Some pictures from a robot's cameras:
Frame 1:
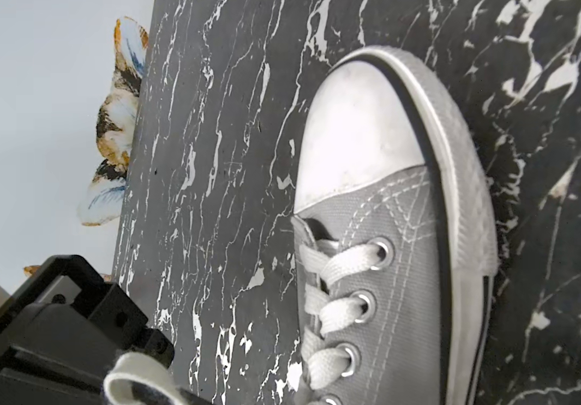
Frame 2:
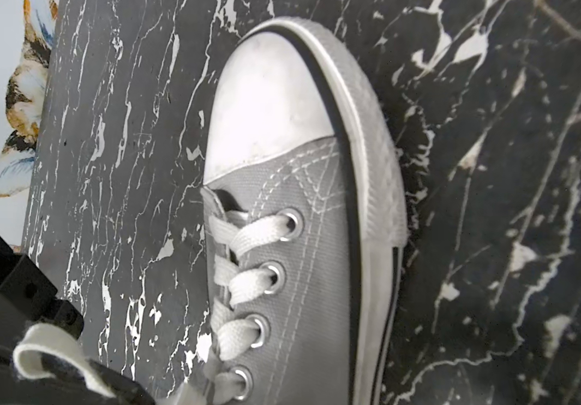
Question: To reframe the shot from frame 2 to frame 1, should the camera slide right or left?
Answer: left

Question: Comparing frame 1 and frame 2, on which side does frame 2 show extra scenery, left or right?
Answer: right

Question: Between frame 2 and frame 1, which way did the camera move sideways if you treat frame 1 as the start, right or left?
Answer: right

